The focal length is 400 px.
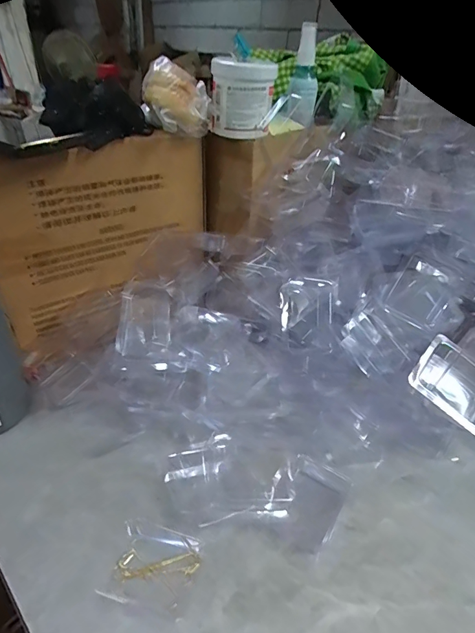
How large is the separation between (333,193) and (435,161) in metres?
0.187

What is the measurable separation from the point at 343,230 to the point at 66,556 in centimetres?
45.6

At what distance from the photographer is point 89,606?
311 millimetres

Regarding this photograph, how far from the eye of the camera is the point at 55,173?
0.432 m

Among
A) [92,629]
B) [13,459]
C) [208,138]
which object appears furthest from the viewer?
[208,138]

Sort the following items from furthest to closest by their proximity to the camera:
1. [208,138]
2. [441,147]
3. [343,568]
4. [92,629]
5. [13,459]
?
[441,147] → [208,138] → [13,459] → [343,568] → [92,629]

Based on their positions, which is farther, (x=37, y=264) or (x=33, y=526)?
(x=37, y=264)

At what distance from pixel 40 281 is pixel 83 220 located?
0.298 feet

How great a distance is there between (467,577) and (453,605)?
0.031 meters

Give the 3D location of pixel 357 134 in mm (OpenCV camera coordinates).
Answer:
(162, -245, 537)

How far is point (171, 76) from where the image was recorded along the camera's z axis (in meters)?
0.474

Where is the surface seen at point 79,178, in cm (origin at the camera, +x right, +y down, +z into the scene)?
(-18.2, -15.8, 45.9)

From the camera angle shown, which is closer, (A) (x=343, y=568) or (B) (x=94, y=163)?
(A) (x=343, y=568)

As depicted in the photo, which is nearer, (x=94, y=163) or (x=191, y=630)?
(x=191, y=630)

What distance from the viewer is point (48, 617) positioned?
306 millimetres

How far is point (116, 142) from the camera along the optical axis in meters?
0.456

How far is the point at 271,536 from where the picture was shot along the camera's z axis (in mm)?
363

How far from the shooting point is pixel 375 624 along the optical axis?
314mm

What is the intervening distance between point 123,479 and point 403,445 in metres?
0.310

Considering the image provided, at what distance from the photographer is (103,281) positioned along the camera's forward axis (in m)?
0.533

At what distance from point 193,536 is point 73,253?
0.347 m

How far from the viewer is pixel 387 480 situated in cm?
42.0

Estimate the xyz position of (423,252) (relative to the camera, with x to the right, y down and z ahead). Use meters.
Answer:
(0.239, -0.082, 0.512)
